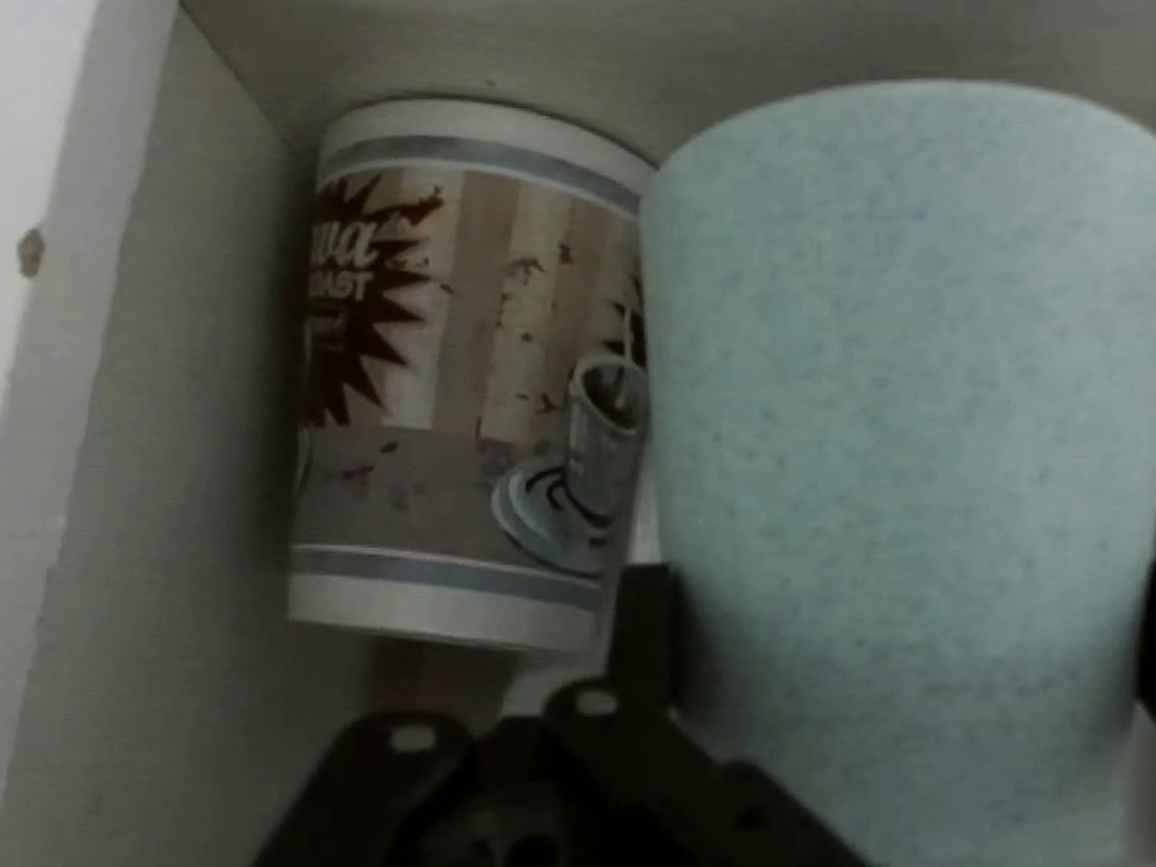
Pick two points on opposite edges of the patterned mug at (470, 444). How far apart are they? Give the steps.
Actual span ≈ 11.3 cm
Edge pixels: (458, 642), (491, 103)
Apparent span = √((491 − 458)² + (642 − 103)²) = 540 px
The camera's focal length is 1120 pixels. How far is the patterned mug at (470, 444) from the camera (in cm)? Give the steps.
Depth = focal length × actual span ÷ apparent span = 1120 × 11.3 ÷ 540 = 23.4 cm
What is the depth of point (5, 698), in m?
0.158
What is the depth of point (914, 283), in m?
0.139
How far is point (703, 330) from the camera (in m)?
0.154
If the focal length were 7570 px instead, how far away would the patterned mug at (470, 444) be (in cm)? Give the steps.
Depth = focal length × actual span ÷ apparent span = 7570 × 11.3 ÷ 540 = 158.4 cm
